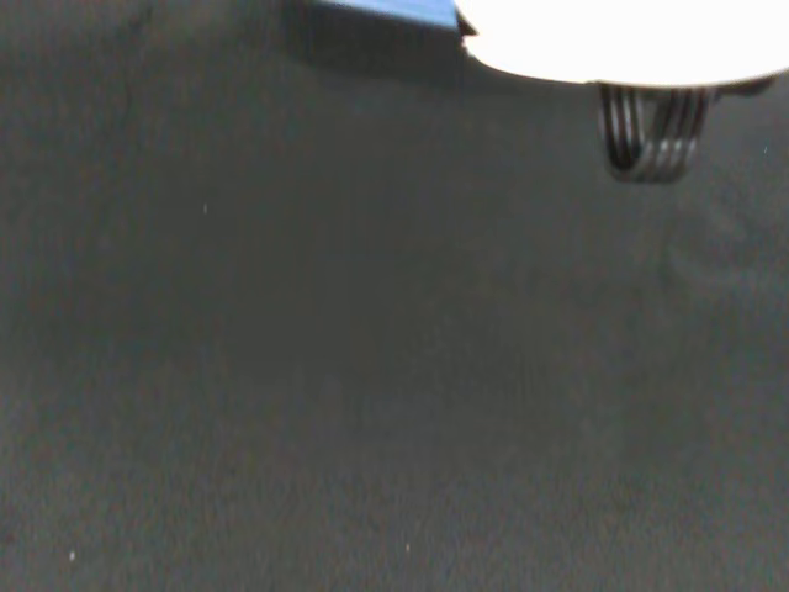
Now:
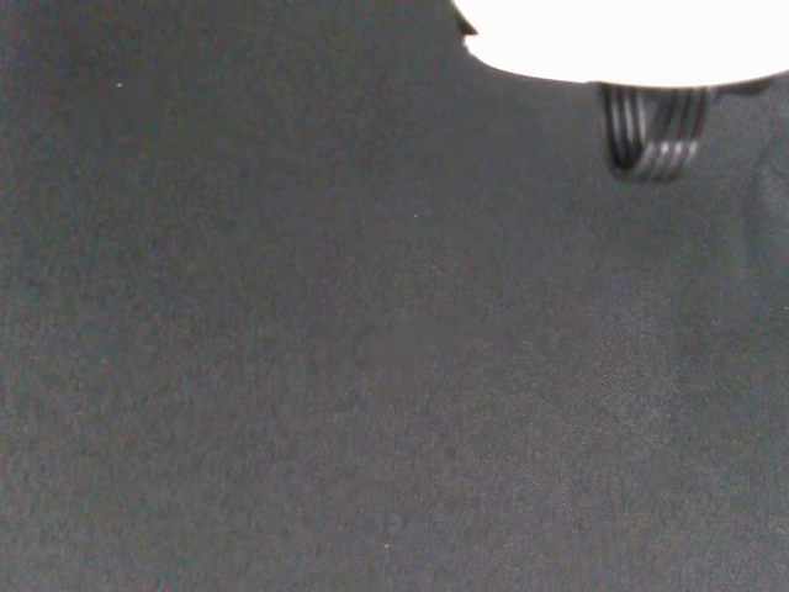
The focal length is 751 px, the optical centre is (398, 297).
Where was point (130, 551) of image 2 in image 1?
[203, 562]
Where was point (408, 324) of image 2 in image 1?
[416, 369]
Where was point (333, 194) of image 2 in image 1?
[357, 273]
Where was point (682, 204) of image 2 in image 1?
[614, 270]
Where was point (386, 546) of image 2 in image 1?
[407, 550]
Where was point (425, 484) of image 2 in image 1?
[436, 496]
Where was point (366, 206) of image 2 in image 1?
[381, 281]
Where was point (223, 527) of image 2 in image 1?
[277, 538]
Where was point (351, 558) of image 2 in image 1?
[380, 561]
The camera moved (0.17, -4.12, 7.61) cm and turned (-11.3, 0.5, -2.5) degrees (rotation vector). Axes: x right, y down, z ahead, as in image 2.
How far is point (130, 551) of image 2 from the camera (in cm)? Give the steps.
In image 1: (203, 562)
Lens distortion: small
Without the rotation = (203, 562) rotated by (11.3, -0.5, 2.5) degrees = (197, 396)
Disparity in y = 396 - 551 = -155 px
Pixels from centre = 396 - 297 = 99 px
Depth = (focal length × move down - pixels from centre × move ahead) / disparity = (751 × (-4.12) - 99 × 7.61) / (-155) = (-3094.12 - 753.39) / (-155) = -3847.51 / (-155) = 24.8 cm
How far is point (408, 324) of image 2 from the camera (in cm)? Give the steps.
In image 1: (416, 369)
Lens distortion: small
Without the rotation = (416, 369) rotated by (11.3, -0.5, 2.5) degrees = (410, 221)
Disparity in y = 221 - 324 = -103 px
Pixels from centre = 221 - 297 = -76 px
Depth = (focal length × move down - pixels from centre × move ahead) / disparity = (751 × (-4.12) - (-76) × 7.61) / (-103) = (-3094.12 - (-578.36)) / (-103) = -2515.76 / (-103) = 24.4 cm
